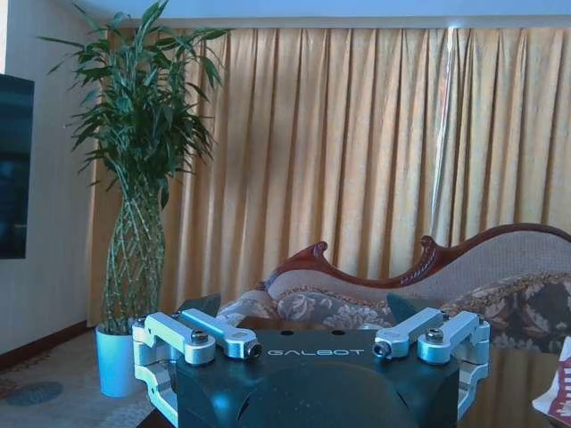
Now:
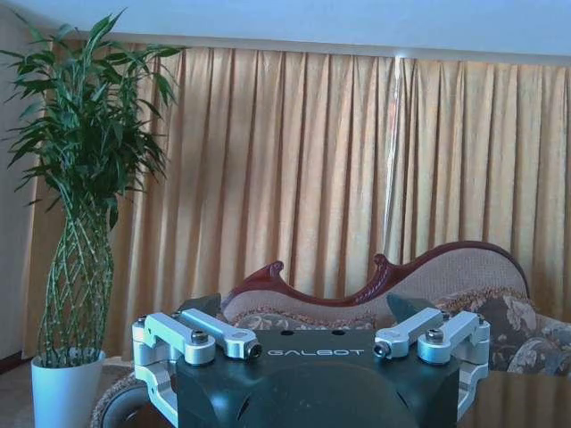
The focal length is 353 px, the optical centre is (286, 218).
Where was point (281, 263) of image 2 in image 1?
[325, 243]
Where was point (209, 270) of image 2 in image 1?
[254, 250]
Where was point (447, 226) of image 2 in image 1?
[501, 207]
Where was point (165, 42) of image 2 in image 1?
[211, 25]
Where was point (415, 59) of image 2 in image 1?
[470, 28]
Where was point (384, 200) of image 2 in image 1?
[432, 180]
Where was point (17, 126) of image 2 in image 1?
[79, 112]
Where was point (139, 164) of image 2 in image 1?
[187, 146]
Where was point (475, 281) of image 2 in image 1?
[532, 265]
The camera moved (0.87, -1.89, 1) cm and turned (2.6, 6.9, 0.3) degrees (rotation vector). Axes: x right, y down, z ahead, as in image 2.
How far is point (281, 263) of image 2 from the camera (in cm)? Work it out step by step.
Match in image 1: (325, 243)
Lens distortion: small
Without the rotation = (325, 243) rotated by (-2.6, -6.9, -0.3) degrees = (283, 259)
Disparity in y = 259 - 263 = -4 px, too small to triangulate
Depth ≈ 193.7 cm
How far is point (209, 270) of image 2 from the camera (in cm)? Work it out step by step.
Match in image 1: (254, 250)
Lens distortion: small
Without the rotation = (254, 250) rotated by (-2.6, -6.9, -0.3) degrees = (210, 267)
Disparity in y = 267 - 270 = -3 px, too small to triangulate
Depth ≈ 249.8 cm
